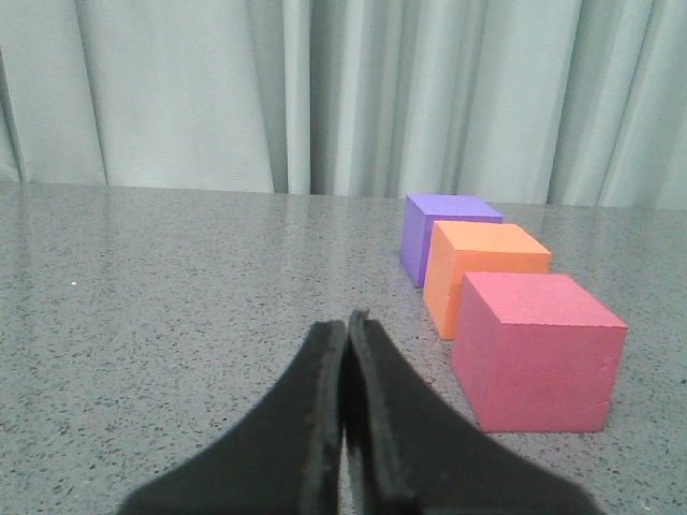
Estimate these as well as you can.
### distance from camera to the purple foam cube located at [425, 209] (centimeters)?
40.1 centimeters.

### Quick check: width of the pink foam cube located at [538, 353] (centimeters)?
8.4 centimeters.

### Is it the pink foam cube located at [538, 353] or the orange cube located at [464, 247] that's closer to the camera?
The pink foam cube.

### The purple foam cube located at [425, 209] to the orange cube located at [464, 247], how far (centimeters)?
8.8 centimeters.

